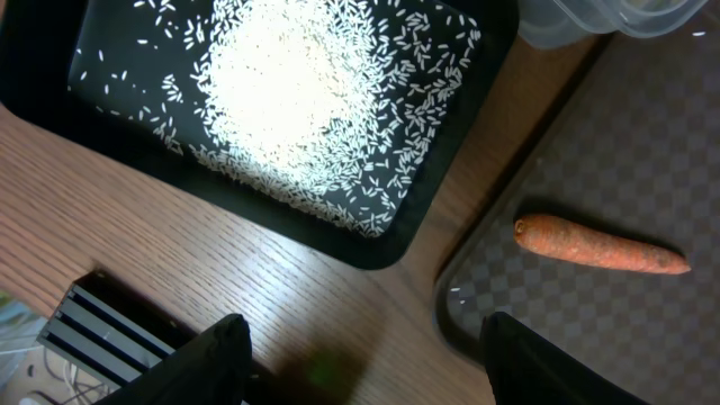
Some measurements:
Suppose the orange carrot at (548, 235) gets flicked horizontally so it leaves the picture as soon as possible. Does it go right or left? right
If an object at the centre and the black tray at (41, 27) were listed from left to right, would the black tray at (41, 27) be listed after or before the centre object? before
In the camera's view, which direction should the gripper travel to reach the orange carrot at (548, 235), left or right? right
